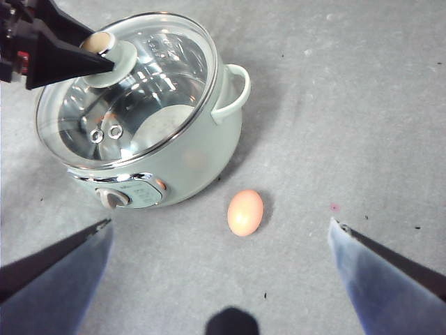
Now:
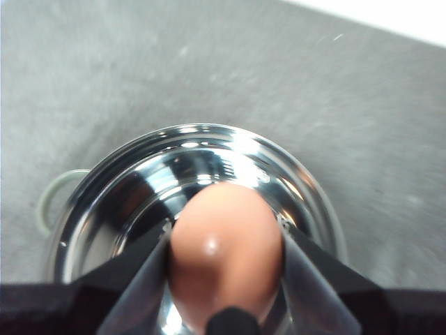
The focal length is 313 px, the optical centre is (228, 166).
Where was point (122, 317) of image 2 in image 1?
on the gripper
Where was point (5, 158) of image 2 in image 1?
[11, 123]
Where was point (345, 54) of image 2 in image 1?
out of view
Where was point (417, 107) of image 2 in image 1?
out of view
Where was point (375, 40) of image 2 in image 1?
out of view
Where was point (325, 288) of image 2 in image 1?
on the gripper
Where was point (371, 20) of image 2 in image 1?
out of view
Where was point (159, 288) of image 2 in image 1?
on the gripper
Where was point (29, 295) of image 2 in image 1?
on the gripper
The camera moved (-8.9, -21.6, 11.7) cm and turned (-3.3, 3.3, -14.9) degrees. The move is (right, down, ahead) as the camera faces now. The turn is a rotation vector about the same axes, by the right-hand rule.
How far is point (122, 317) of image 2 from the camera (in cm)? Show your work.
Match in image 1: it moves with the camera, so can't triangulate
Depth by eye ≈ 7.8 cm
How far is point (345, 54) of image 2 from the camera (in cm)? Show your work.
Match in image 1: out of view, so can't triangulate
Depth by eye ≈ 50.4 cm
